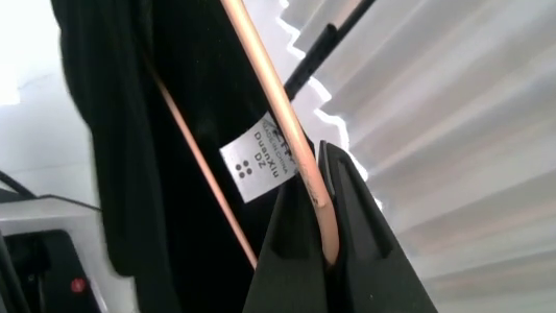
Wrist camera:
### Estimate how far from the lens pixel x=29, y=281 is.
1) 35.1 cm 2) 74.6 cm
2

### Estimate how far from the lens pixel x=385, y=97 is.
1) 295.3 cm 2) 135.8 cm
2

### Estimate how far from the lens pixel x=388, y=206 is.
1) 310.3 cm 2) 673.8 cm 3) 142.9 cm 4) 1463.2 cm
3

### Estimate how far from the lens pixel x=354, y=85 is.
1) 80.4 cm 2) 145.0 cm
2

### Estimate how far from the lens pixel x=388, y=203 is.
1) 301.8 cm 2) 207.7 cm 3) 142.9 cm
3

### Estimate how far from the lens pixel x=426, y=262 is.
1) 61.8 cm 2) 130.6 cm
2

